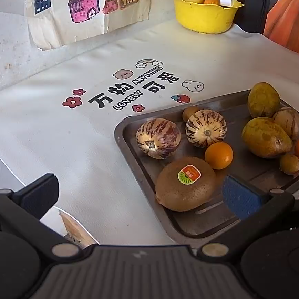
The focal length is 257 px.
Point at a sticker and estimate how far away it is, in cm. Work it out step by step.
Position in the image: (189, 174)
Endpoints: (179, 182), (197, 168)
Size in the image = √((197 - 179)² + (182 - 168)²) = 23 px
True size ≈ 2.2 cm
Depth = focal length · true size / size in the image = 257 · 2.2 / 23 = 24.6 cm
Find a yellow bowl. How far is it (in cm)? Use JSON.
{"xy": [203, 15], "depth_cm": 62.4}
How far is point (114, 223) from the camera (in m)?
0.245
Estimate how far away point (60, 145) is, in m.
0.328
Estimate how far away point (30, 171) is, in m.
0.290
